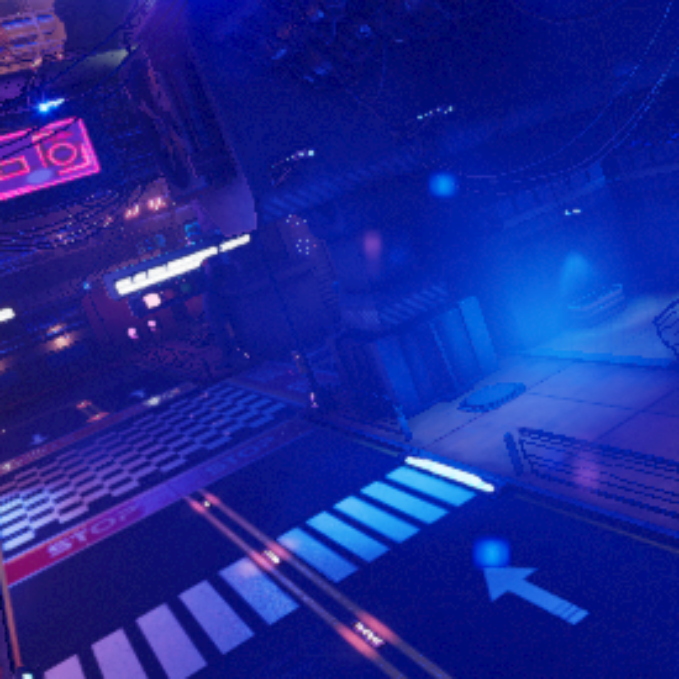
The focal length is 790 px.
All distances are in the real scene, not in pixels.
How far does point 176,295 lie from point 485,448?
40.4 ft

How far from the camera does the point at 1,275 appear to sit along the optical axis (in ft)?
195

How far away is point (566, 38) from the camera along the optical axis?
27924 mm

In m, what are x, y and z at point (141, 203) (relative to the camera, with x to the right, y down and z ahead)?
(-14.60, -10.43, 64.19)

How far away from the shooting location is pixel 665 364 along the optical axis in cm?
2103

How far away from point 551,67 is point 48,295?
4472 centimetres

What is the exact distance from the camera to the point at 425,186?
2747 centimetres

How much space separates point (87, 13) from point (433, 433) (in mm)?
30331

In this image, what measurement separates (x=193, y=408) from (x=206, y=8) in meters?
22.8

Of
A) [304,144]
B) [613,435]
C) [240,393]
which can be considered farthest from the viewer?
[240,393]

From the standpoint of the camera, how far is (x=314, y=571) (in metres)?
18.2

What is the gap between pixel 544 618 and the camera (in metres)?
13.2

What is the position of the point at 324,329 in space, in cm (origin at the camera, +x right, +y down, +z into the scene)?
(-51, -52, 4408)

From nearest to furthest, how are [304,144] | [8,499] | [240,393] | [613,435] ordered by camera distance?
[613,435]
[304,144]
[8,499]
[240,393]

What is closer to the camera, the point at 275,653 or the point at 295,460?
the point at 275,653

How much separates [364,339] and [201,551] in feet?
27.9

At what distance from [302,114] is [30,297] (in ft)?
144

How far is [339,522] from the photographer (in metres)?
20.3

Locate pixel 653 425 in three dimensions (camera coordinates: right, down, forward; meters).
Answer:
(7.58, 2.09, 18.01)

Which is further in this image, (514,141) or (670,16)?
(670,16)

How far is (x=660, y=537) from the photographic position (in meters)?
13.9

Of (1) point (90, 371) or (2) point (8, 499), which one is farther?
(1) point (90, 371)

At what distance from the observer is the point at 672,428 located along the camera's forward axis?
1749cm
